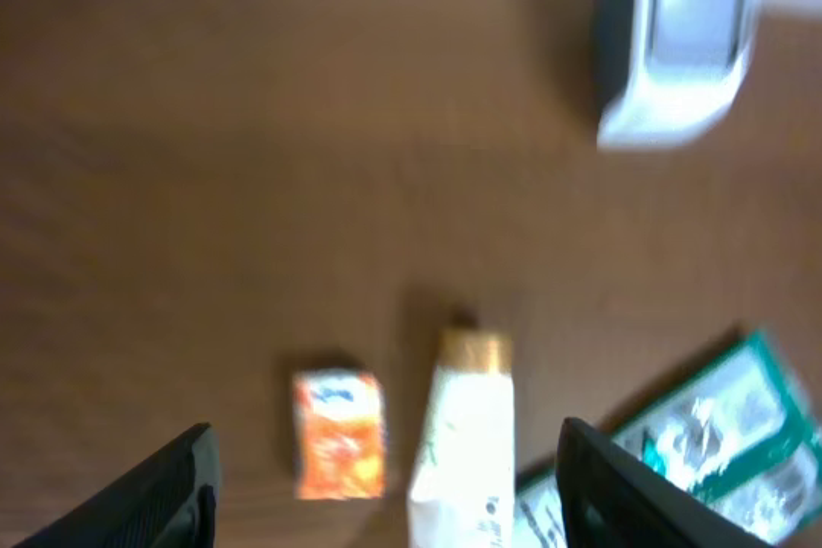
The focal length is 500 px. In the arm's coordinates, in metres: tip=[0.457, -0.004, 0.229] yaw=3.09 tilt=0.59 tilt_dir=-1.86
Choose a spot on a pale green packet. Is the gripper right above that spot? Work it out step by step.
Pale green packet: at (729, 436)
Spot straight below the gripper: (331, 364)
Offset right in the picture: about 0.291 m
Offset up in the picture: about -0.051 m
Picture right, in the arm's axes = (cos(yaw), sin(yaw)) = (cos(3.09), sin(3.09)) = (-0.999, 0.052)
Picture up, in the arm's axes = (-sin(yaw), cos(yaw)) = (-0.052, -0.999)
Move = offset right * picture right + offset up * picture up = 0.291 * (-0.999, 0.052) + (-0.051) * (-0.052, -0.999) = (-0.288, 0.066) m
Target = tip + move = (0.457, -0.004) + (-0.288, 0.066) = (0.169, 0.062) m
Length of the move = sqrt((-0.288)^2 + 0.066^2) = 0.295 m
Lined up (within 0.02 m)? 0.295 >= 0.02, so no
